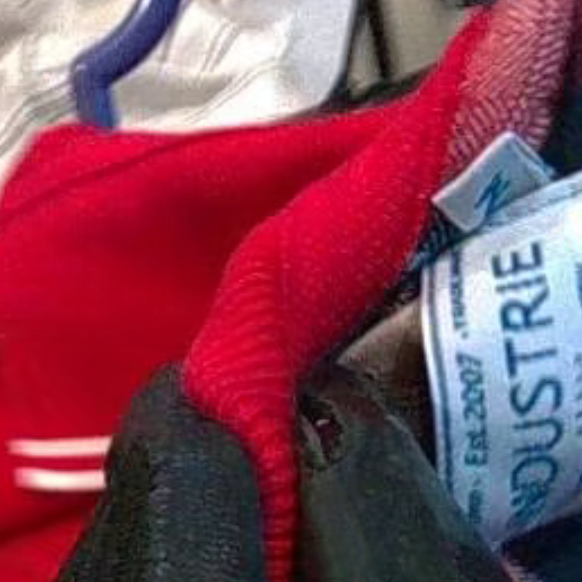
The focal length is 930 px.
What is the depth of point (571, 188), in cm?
8.6
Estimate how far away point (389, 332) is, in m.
0.090
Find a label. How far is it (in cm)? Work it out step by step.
Pixel: (526, 359)
Opposite edges: (510, 204), (542, 525)
Apparent size = √((542 - 510)² + (525 - 204)²) = 323 px
Actual size ≈ 3.2 cm
Distance from the camera = focal length × actual size / apparent size = 930 × 3.2 / 323 = 9.2 cm
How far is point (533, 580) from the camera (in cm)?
9.3
